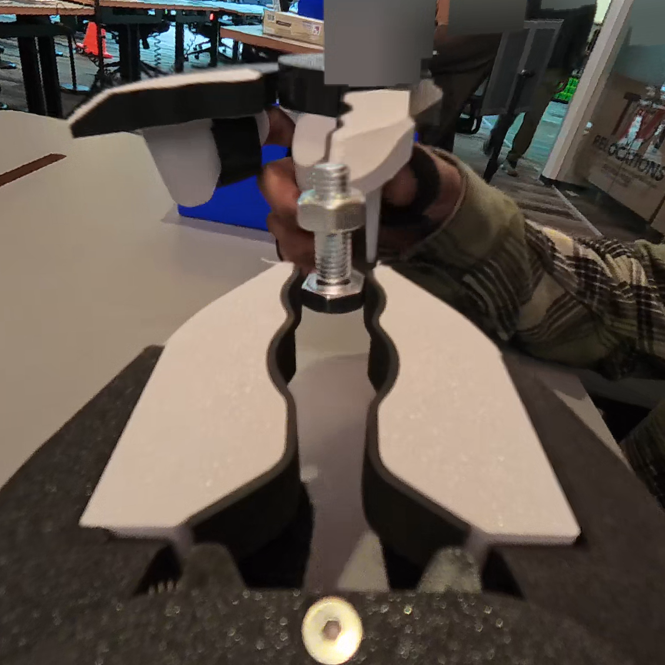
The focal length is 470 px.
What depth does the camera see the grey table at x=17, y=321 at? 32.9 cm
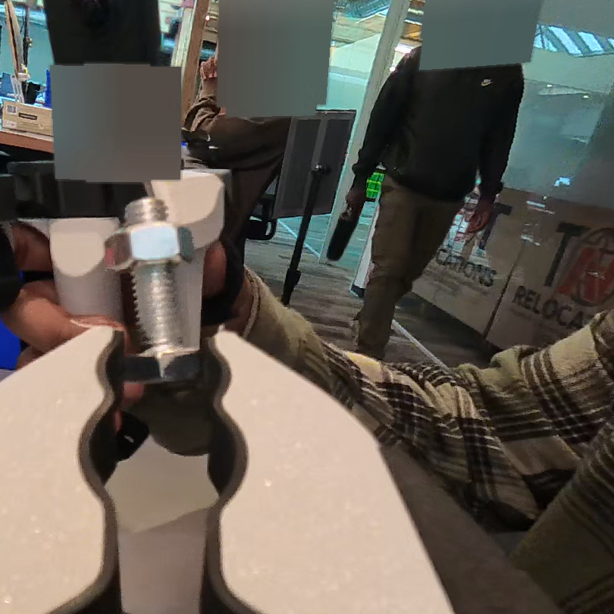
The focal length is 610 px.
What depth does the camera see the nut at x=148, y=242 at? 11.5 cm
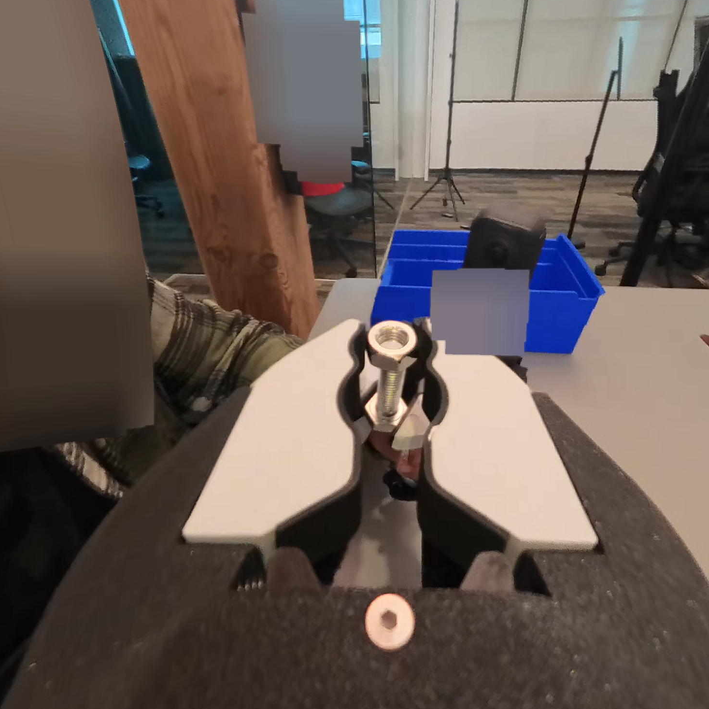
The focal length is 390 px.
What depth does the camera see the nut at x=389, y=344 at? 13.1 cm
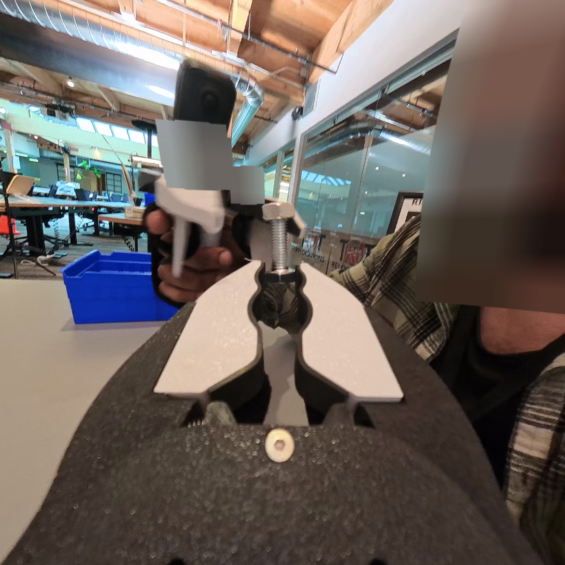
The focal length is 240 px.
What depth does the camera see the blue plastic bin at x=107, y=290 at? 42.7 cm
